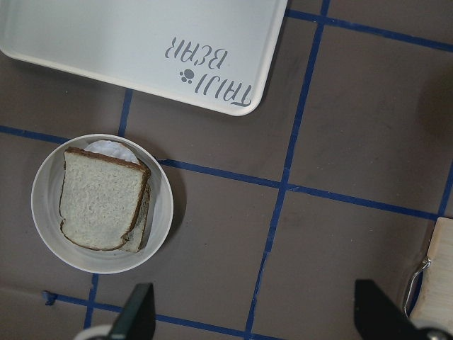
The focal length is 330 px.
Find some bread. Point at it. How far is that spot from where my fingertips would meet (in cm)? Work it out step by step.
Where the fingertips would meet: pixel (252, 290), depth ~ 16.0 cm
Bread: pixel (102, 190), depth ~ 44.0 cm
Ahead = object depth - fingertip depth = 44.0 - 16.0 = 28.0 cm
Right of the fingertips ~ -18.3 cm
Down from the fingertips ~ -2.9 cm
Distance = sqrt(ahead**2 + right**2 + down**2) = sqrt(28.0**2 + (-18.3)**2 + (-2.9)**2) = 33.6 cm
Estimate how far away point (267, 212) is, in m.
0.48
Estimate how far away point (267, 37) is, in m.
0.46
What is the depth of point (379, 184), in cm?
47.9
